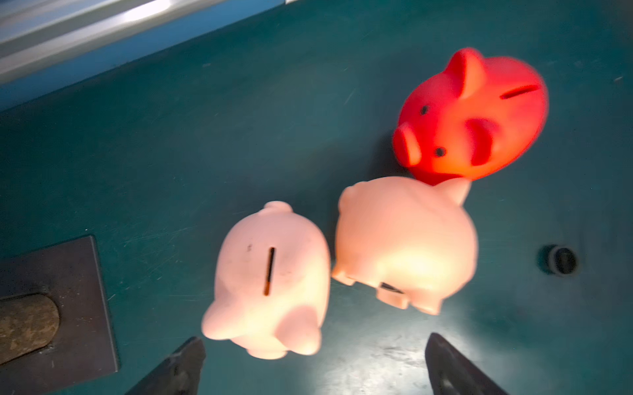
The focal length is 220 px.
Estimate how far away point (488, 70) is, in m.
0.169
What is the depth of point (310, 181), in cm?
25.8
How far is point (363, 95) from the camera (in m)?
0.267
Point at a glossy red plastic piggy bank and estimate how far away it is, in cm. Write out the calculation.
Pixel: (473, 116)
Edge pixels: (432, 77), (509, 163)
Size in pixels = √((509 - 432)² + (163 - 77)²) = 115 px
Actual size ≈ 9.2 cm
Depth = focal length · actual size / size in pixels = 220 · 9.2 / 115 = 17.6 cm
